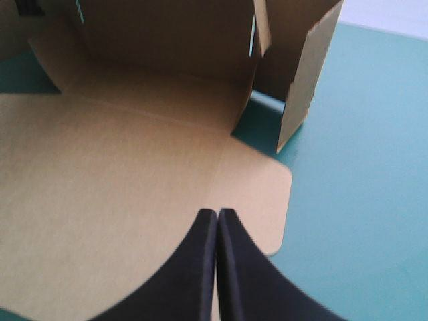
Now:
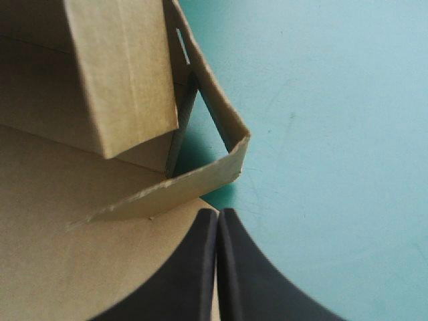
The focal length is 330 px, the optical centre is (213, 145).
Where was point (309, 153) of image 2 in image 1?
[309, 183]
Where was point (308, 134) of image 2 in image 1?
[308, 167]
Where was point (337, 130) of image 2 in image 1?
[333, 164]
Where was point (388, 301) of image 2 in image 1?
[380, 310]
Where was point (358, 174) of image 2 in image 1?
[351, 201]
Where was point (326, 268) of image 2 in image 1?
[325, 280]
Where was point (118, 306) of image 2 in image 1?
on the gripper
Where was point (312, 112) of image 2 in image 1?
[311, 149]
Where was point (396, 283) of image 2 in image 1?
[387, 295]
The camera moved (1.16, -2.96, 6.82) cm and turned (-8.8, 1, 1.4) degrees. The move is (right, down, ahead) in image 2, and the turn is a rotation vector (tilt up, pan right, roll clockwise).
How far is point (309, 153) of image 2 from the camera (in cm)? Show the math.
In image 1: (309, 183)
Lens distortion: small
Without the rotation = (309, 183) rotated by (8.8, -1, -1.4) degrees = (303, 130)
Parallax in y = 130 − 153 = -23 px
Pixels from centre = 130 − 145 = -15 px
Depth = (focal length × move down − pixels from centre × move ahead) / parallax = (330 × (-2.96) − (-15) × 6.82) / (-23) = (-976.8 − (-102.3)) / (-23) = -874.5 / (-23) = 38.0 cm
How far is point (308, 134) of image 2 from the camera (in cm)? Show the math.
In image 1: (308, 167)
Lens distortion: small
Without the rotation = (308, 167) rotated by (8.8, -1, -1.4) degrees = (302, 114)
Parallax in y = 114 − 134 = -20 px
Pixels from centre = 114 − 145 = -31 px
Depth = (focal length × move down − pixels from centre × move ahead) / parallax = (330 × (-2.96) − (-31) × 6.82) / (-20) = (-976.8 − (-211.42)) / (-20) = -765.38 / (-20) = 38.3 cm
